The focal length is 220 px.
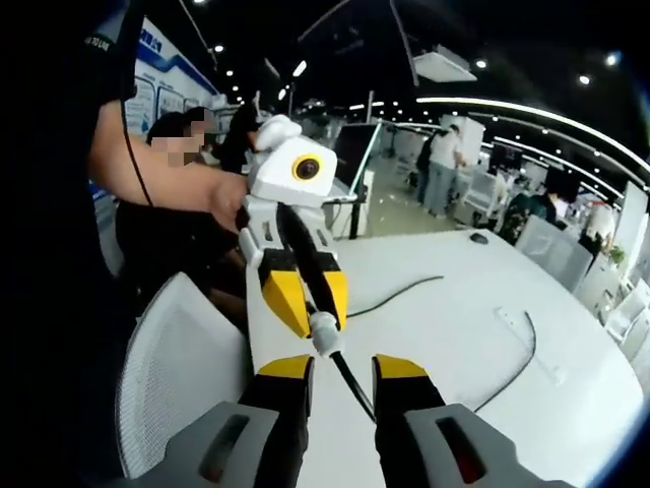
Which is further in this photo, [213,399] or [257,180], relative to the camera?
[213,399]

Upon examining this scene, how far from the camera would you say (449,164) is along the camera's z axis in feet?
9.27

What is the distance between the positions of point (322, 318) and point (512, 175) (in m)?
3.80

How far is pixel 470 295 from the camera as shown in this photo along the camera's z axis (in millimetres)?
509

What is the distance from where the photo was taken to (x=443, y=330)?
0.40m

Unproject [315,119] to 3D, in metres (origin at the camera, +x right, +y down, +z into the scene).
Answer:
(-0.438, -2.931, 4.058)

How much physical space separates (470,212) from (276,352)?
10.690ft

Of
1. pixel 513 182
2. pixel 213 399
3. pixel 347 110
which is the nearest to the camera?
pixel 213 399

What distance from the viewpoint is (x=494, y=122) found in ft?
10.33

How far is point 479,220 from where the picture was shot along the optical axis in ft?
8.46

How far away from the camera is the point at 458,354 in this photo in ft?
1.14

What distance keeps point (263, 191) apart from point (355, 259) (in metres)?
0.47

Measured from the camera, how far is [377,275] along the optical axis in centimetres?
56.3

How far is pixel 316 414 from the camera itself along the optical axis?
24.9 centimetres

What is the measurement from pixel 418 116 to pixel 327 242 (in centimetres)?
556.4

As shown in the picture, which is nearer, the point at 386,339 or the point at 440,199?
the point at 386,339

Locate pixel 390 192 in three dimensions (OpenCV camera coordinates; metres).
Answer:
(1.102, -1.204, 4.082)
